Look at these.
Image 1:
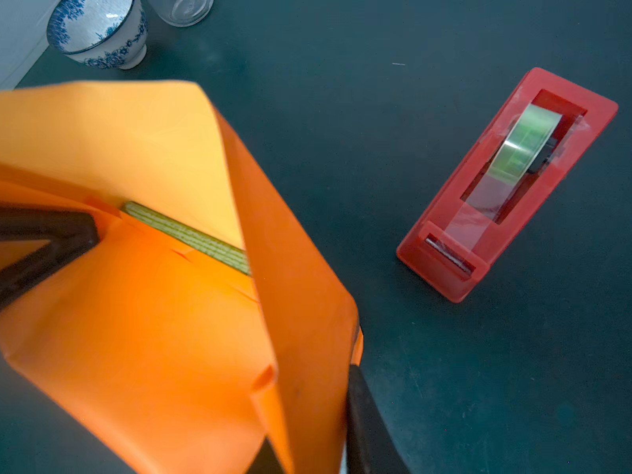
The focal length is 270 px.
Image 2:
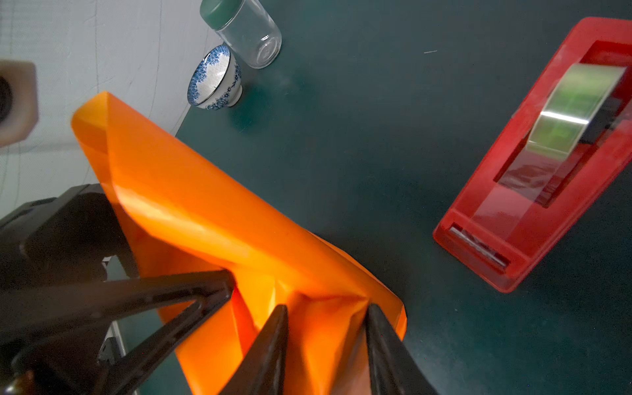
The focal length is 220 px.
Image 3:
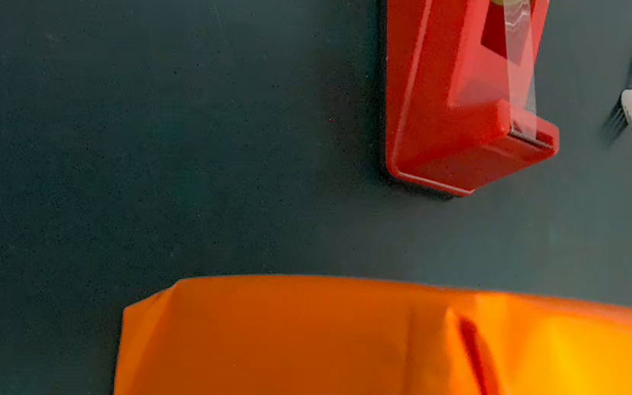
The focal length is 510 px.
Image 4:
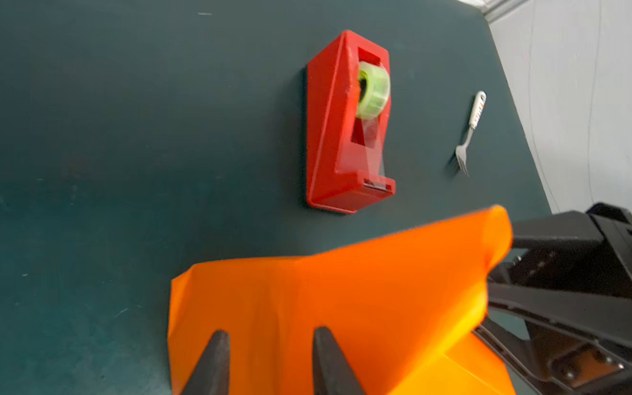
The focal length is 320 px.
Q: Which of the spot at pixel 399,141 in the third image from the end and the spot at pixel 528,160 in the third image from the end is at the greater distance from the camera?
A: spot at pixel 399,141 in the third image from the end
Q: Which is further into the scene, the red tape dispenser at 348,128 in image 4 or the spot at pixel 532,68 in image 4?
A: spot at pixel 532,68 in image 4
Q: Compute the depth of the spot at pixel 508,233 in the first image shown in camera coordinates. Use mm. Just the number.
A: 169
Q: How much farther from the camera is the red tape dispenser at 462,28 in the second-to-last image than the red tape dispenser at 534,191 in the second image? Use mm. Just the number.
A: 97
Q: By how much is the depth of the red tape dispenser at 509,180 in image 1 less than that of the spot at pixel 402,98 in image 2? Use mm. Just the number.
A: 86
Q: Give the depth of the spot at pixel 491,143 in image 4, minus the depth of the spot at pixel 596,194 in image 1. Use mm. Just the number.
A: 355
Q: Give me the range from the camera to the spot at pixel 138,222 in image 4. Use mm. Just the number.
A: 220
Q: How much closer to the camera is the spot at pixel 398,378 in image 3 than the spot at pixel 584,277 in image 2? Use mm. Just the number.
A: 64
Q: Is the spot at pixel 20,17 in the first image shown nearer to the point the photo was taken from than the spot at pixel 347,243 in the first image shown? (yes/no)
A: No
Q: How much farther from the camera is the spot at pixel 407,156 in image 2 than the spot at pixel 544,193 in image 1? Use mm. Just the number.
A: 67
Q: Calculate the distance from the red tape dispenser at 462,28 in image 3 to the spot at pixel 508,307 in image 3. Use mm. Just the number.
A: 167
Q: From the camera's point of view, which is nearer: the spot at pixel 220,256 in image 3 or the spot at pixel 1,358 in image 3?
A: spot at pixel 1,358 in image 3
